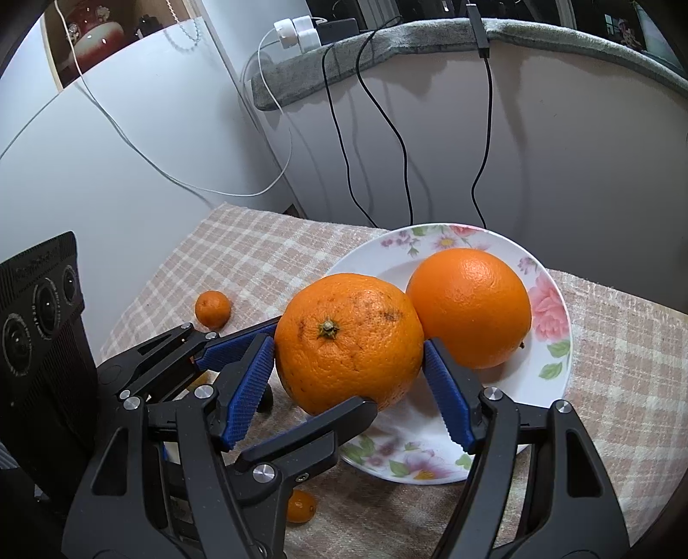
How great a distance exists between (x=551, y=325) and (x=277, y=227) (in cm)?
30.8

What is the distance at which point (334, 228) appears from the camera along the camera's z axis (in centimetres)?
29.2

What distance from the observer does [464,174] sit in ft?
1.114

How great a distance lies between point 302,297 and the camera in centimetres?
11.7

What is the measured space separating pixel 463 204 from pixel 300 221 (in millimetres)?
252

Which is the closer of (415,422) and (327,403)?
(327,403)

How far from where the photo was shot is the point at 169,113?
1.074ft

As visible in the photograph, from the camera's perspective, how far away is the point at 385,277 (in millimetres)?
203

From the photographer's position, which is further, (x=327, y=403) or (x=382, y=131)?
(x=382, y=131)

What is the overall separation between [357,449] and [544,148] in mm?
362

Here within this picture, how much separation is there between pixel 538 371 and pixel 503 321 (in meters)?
0.046

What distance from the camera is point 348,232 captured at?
0.919ft

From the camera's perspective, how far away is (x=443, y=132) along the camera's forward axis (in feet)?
1.004

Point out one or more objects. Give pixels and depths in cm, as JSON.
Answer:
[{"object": "flowered plate", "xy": [554, 344], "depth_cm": 11.3}]

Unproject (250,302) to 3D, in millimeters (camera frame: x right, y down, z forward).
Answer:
(-97, 32, 255)

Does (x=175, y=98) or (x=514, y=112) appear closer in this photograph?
(x=514, y=112)

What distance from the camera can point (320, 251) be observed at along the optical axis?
0.902 ft

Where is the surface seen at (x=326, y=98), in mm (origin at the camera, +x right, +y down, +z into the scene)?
(-32, -277, 358)
